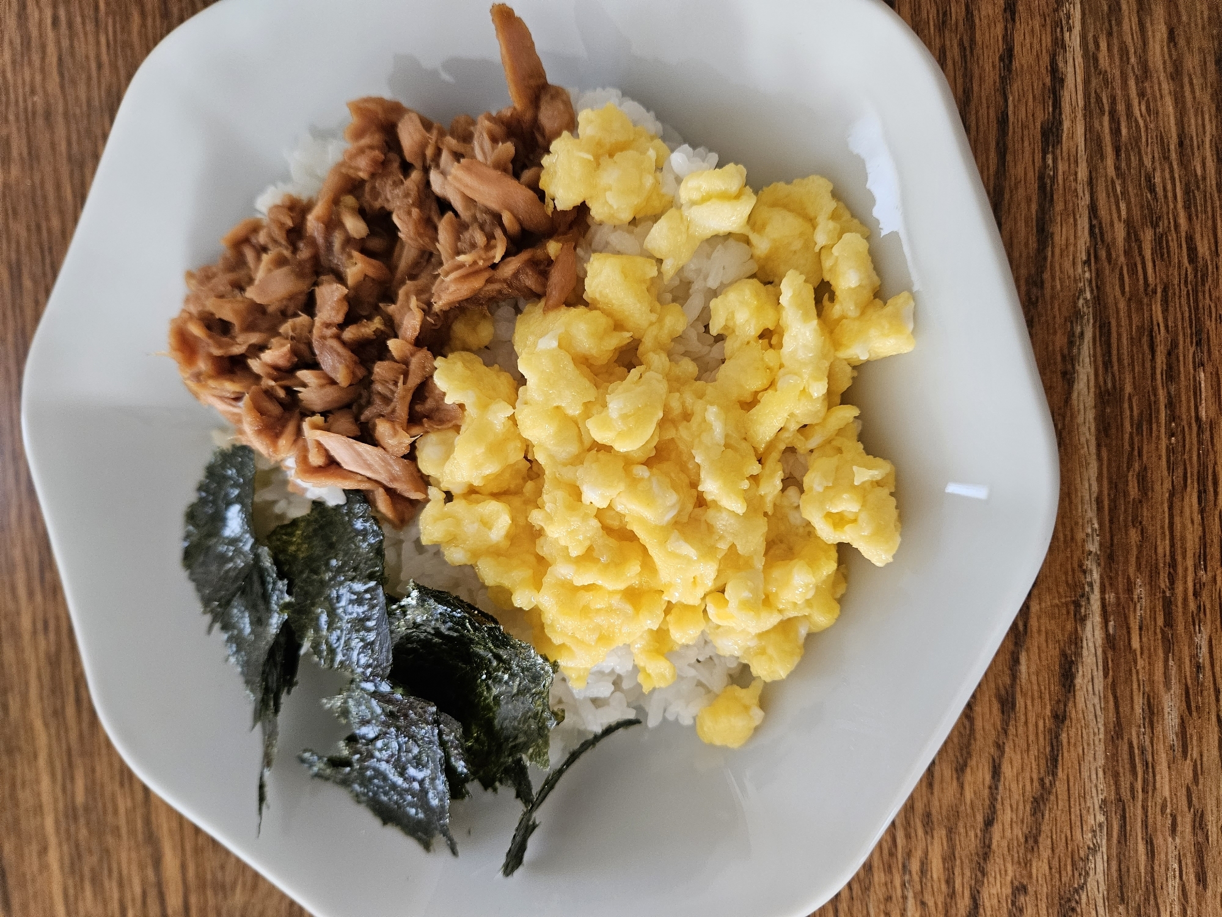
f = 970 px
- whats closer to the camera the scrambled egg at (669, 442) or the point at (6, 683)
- the scrambled egg at (669, 442)
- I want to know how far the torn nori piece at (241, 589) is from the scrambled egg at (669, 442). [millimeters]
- 103 mm
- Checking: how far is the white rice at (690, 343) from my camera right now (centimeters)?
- 21.1 cm
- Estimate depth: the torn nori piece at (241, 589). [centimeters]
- 21.9 cm
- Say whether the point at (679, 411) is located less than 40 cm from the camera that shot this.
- yes
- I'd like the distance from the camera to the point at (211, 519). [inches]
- 8.8 in
